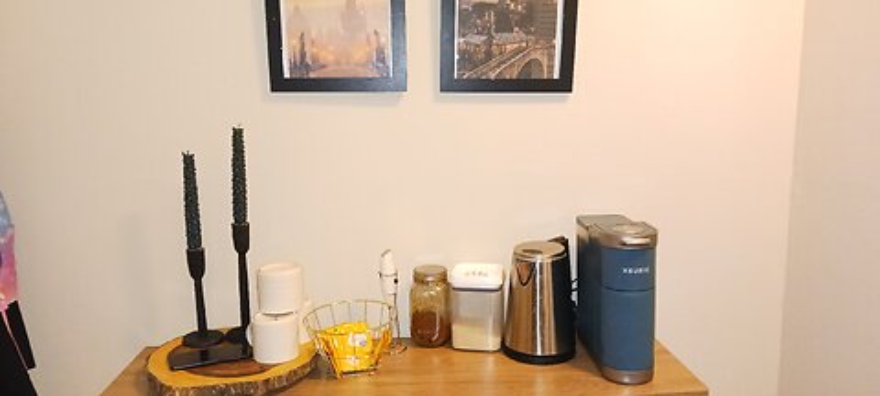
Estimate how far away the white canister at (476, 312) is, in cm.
143.0
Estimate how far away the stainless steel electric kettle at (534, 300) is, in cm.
136.6
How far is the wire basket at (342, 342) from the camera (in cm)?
135.8
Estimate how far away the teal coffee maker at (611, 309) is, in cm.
127.5
